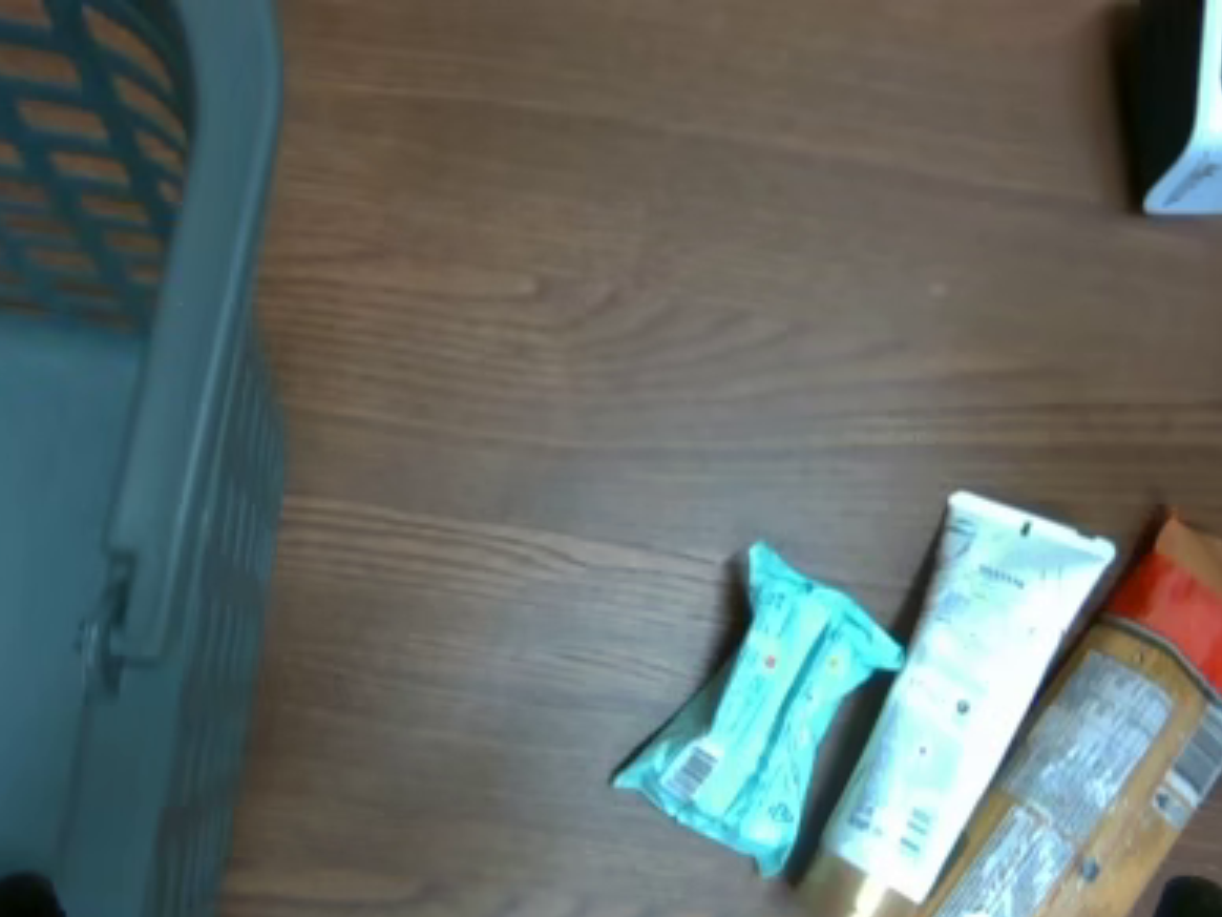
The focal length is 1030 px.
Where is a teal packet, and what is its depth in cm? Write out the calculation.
Location: (722, 767)
Opposite edges: (694, 829), (836, 591)
Size in the image = sqrt((836 - 694)**2 + (829 - 591)**2) = 277 px
True size ~ 12.1 cm
Distance from the camera = focal length * true size / size in the image = 1030 * 12.1 / 277 = 45.0 cm
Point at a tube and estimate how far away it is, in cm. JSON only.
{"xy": [1015, 568], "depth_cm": 46.6}
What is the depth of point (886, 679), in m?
0.478
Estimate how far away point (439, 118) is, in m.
0.496
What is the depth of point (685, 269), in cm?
49.9
